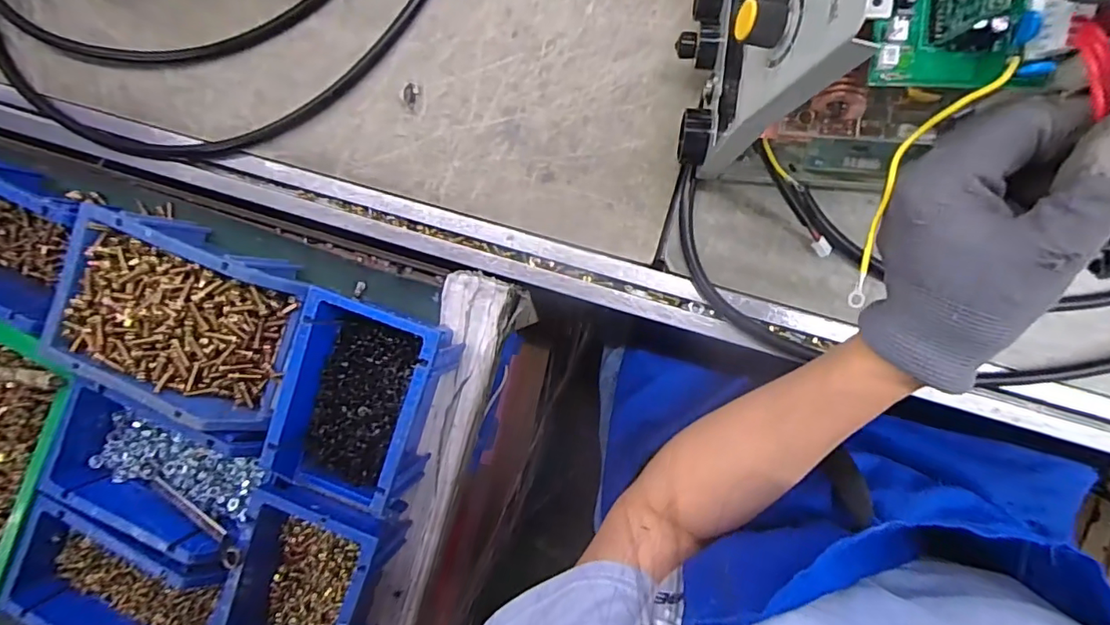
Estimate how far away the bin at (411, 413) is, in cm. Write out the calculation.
Edge pixels: (389, 311), (330, 496)
Real span ≈ 14.7 cm
Apparent span = √((389 − 330)² + (496 − 311)²) = 194 px
Focal length ≈ 530 px
Depth = focal length × real span / apparent span = 530 × 14.7 / 194 = 40.2 cm
